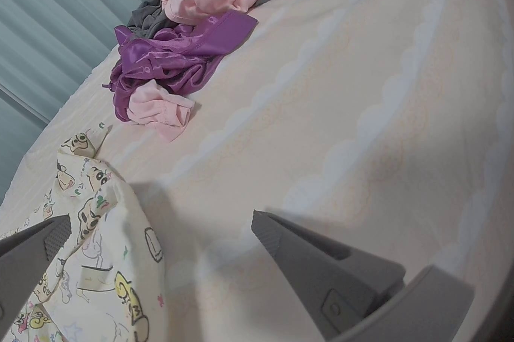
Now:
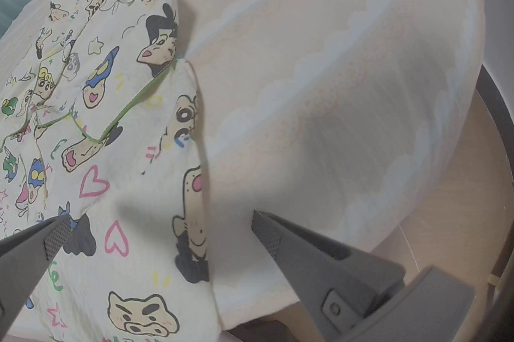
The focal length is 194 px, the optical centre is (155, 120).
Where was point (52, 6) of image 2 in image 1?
[58, 167]
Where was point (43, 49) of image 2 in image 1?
hidden
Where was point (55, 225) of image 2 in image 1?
on the gripper
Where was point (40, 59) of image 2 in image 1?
hidden
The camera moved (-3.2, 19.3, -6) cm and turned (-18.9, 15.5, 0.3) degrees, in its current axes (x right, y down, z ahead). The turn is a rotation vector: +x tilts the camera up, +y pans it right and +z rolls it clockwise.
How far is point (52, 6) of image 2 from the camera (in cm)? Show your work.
Match in image 1: (58, 167)
Lens distortion: too large to triangulate
Depth ≈ 29.4 cm
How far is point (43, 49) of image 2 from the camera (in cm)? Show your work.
Match in image 1: hidden, so can't triangulate
Depth ≈ 27.7 cm
